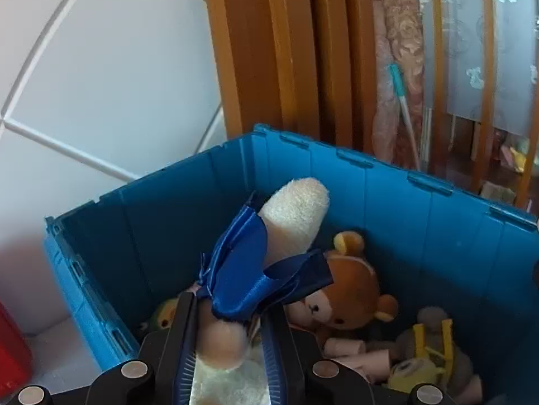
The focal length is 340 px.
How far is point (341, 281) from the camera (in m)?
0.458
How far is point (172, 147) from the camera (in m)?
0.745
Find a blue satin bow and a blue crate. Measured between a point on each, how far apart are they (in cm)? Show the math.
Blue satin bow: at (235, 281), depth ≈ 9.4 cm
Blue crate: at (449, 249), depth ≈ 37.9 cm
Offset across the image ≈ 28.2 cm
Depth offset = 37.9 - 9.4 = 28.5 cm
Straight-line distance = √(offset across the image² + depth offset²) = √(28.2² + 28.5²) = 40.1 cm
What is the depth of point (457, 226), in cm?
36.3
